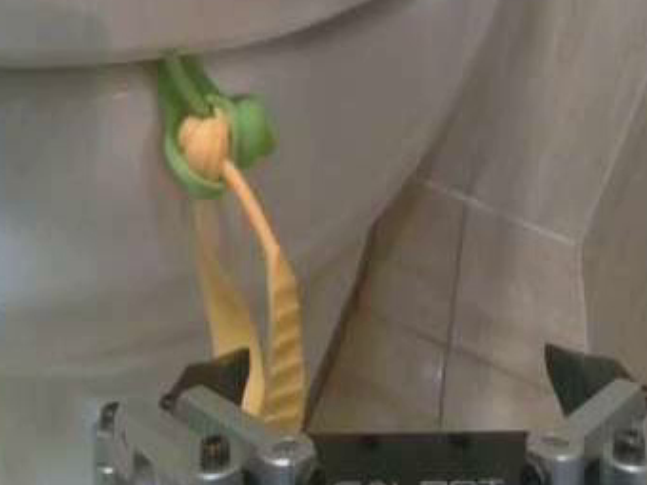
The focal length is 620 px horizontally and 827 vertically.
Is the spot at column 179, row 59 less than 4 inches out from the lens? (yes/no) no
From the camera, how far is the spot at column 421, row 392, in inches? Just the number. 27.5
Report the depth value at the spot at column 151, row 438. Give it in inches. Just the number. 5.5
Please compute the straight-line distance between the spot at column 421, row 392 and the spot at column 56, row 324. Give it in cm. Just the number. 52.4
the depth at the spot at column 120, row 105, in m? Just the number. 0.202
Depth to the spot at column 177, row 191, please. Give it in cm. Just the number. 22.3
